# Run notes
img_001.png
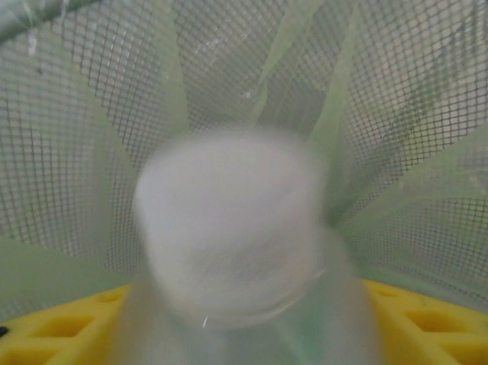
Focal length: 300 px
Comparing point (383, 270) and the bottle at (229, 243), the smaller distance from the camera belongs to the bottle at (229, 243).
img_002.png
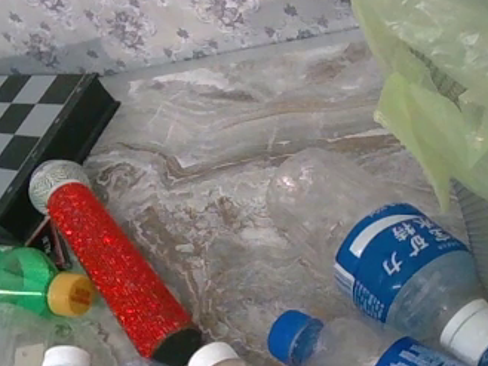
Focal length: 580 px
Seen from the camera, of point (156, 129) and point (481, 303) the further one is point (156, 129).
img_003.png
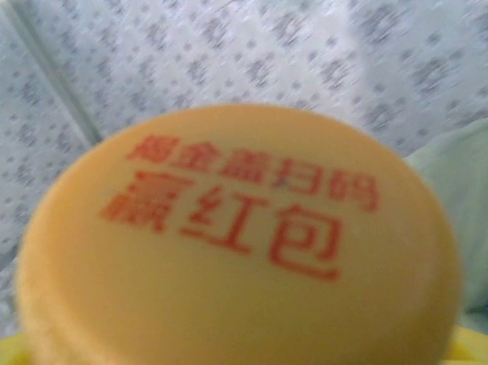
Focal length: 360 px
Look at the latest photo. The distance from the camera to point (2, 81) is 68 centimetres.
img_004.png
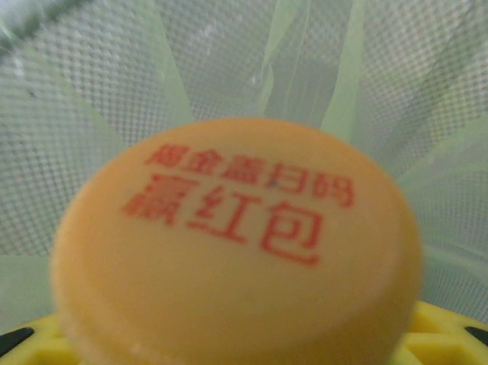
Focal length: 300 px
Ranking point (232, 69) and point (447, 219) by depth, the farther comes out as point (447, 219).
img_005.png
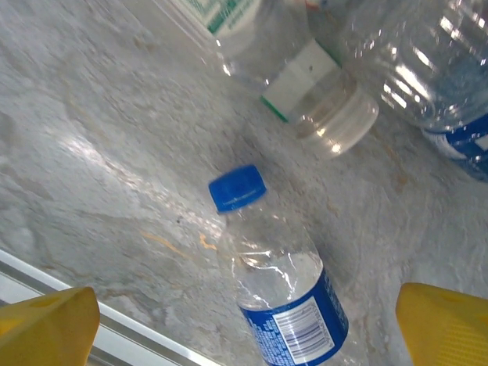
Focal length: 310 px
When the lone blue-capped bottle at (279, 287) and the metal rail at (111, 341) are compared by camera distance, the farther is the metal rail.
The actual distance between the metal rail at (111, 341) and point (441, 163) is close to 26 centimetres.
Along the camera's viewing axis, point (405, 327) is 9 centimetres out.
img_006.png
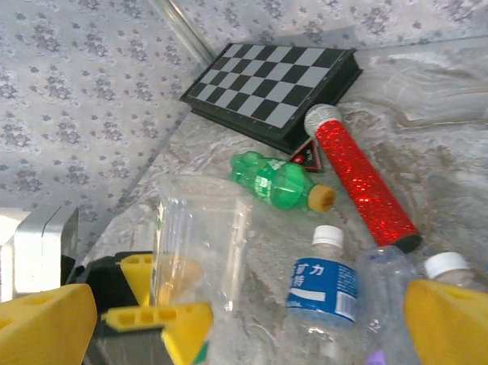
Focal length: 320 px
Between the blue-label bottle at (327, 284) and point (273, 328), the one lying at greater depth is point (273, 328).
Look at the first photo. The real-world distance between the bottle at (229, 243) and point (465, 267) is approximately 14 centimetres.
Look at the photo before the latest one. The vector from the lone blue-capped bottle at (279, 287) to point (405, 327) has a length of 8 centimetres.
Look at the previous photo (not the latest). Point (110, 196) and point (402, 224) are 20 centimetres apart.
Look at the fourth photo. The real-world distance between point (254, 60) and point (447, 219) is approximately 15 centimetres.
